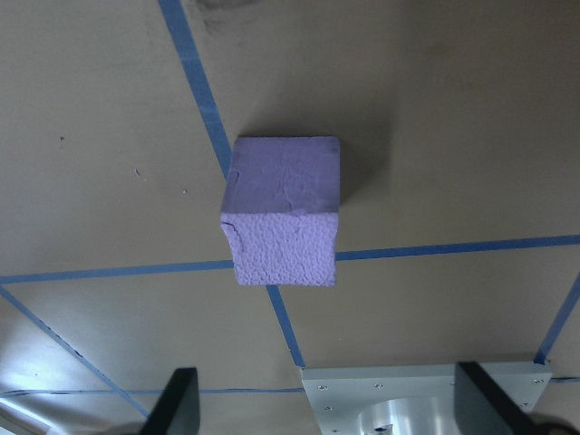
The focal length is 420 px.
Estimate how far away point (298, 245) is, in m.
0.21
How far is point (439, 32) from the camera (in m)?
0.19
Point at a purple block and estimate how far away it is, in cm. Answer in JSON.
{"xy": [283, 188], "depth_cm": 20.5}
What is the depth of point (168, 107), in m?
0.23
